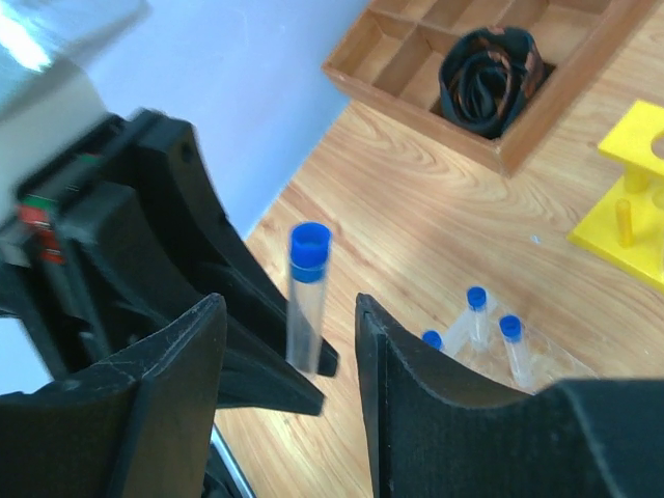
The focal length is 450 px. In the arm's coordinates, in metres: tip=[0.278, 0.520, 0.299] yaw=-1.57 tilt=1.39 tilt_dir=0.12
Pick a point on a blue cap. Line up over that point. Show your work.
Blue cap: at (310, 233)
Where the gripper would land: (297, 308)
Error right in the picture ≈ 0.018 m
Error up in the picture ≈ 0.015 m
Picture right, in the arm's axes = (cos(yaw), sin(yaw)) = (cos(-1.57), sin(-1.57)) = (0.001, -1.000)
Picture up, in the arm's axes = (-sin(yaw), cos(yaw)) = (1.000, 0.001)
Move = error right × picture right + error up × picture up = 0.018 × (0.001, -1.000) + 0.015 × (1.000, 0.001) = (0.015, -0.018) m
New position = tip + move = (0.278, 0.520) + (0.015, -0.018) = (0.293, 0.502) m
Distance to move = √(0.015² + (-0.018)²) = 0.023 m
Lined up already (within 0.02 m)? 0.023 ≥ 0.02, so no
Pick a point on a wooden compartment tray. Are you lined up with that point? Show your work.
Wooden compartment tray: at (402, 75)
Where the gripper would land: (297, 308)
Error right in the picture ≈ -0.023 m (measured parallel to the ground, though from here the point appears right of the landing spot)
Error up in the picture ≈ 0.349 m
Picture right, in the arm's axes = (cos(yaw), sin(yaw)) = (cos(-1.57), sin(-1.57)) = (0.001, -1.000)
Picture up, in the arm's axes = (-sin(yaw), cos(yaw)) = (1.000, 0.001)
Move = error right × picture right + error up × picture up = -0.023 × (0.001, -1.000) + 0.349 × (1.000, 0.001) = (0.349, 0.023) m
New position = tip + move = (0.278, 0.520) + (0.349, 0.023) = (0.627, 0.543) m
Distance to move = √(0.349² + 0.023²) = 0.350 m
Lined up (within 0.02 m)? 0.350 ≥ 0.02, so no
